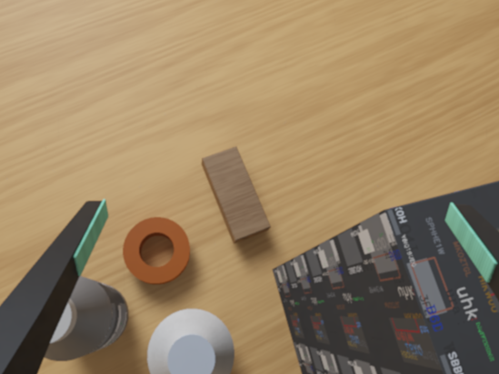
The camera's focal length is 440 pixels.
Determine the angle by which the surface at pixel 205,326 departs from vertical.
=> around 35 degrees
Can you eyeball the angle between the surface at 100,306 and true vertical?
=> around 28 degrees
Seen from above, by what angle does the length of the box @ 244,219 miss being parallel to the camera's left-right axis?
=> around 67 degrees
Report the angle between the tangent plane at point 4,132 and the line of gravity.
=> around 90 degrees
